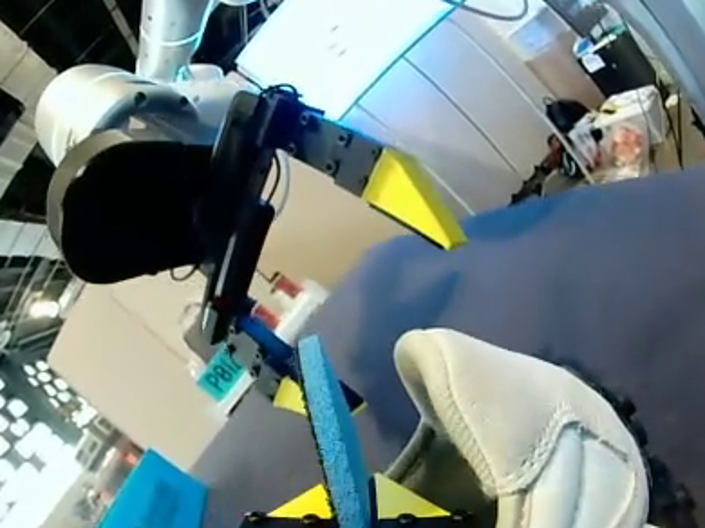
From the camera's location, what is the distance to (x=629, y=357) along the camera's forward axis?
0.16 meters

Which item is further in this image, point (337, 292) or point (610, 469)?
point (337, 292)

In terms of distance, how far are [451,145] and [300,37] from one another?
3.689ft

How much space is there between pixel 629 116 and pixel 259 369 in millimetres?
2153

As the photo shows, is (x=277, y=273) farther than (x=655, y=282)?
Yes

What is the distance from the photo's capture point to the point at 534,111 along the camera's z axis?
235.1 centimetres

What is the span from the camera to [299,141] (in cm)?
15.1

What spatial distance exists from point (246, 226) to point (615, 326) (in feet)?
0.68

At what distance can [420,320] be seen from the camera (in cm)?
41.9

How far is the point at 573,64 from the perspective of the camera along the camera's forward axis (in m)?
2.00

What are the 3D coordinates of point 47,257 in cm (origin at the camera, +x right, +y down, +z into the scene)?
(-535.8, -39.3, 520.1)

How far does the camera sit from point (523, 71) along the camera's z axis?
2302 mm

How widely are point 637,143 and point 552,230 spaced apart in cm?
181.6

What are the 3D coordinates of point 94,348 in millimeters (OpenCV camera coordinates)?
(-1761, 491, 2131)

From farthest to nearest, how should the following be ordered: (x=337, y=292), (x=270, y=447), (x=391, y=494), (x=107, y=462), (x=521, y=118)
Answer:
(x=107, y=462)
(x=521, y=118)
(x=337, y=292)
(x=270, y=447)
(x=391, y=494)

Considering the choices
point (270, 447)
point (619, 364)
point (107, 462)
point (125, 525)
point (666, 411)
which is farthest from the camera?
point (107, 462)

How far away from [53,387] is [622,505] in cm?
674.4

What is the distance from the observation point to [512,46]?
2.31 m

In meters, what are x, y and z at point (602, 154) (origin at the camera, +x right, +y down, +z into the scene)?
(1.399, -0.690, 1.786)

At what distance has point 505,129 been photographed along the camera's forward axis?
2.33 meters

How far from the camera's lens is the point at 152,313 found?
219.5 cm

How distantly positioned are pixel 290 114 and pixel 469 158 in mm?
2366
